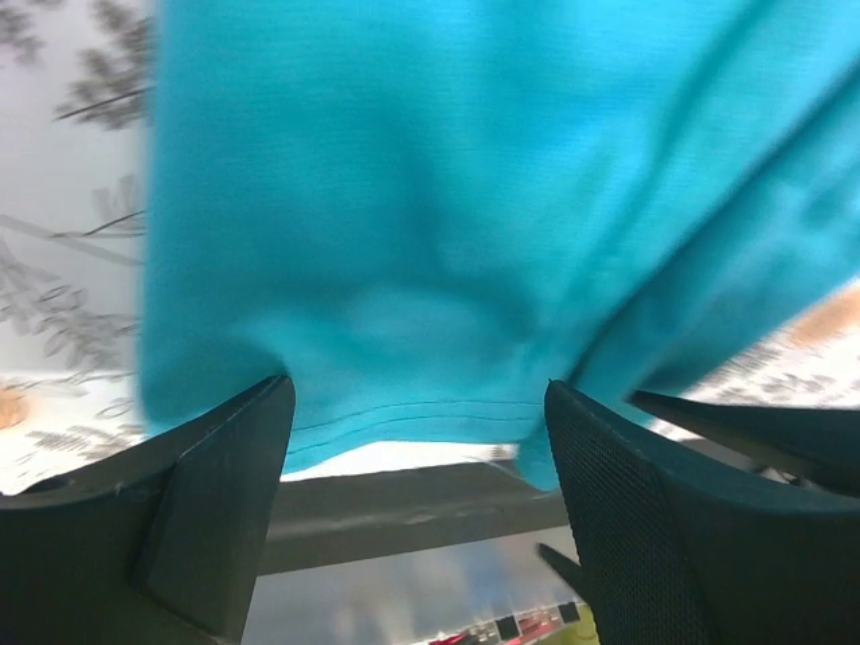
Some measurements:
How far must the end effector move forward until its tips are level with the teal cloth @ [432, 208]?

Approx. 0.5 in

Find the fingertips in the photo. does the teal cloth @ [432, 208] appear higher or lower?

Higher

